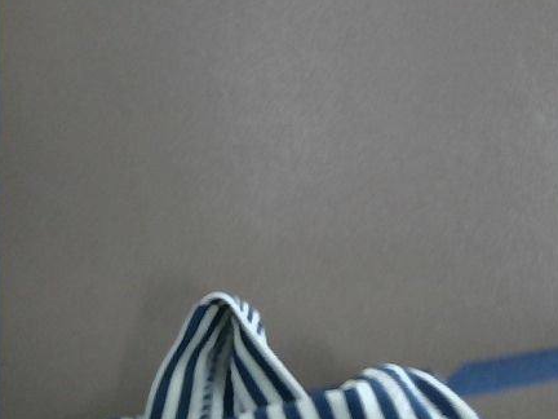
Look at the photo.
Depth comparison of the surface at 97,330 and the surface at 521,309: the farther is the surface at 521,309.
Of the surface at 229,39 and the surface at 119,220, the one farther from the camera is the surface at 229,39.
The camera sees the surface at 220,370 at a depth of 0.166 metres.
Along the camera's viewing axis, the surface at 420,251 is 0.200 metres out.
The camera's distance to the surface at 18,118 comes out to 0.196 metres.
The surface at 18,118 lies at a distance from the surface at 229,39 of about 0.080 metres.
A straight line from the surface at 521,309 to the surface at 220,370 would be 0.102 metres long.
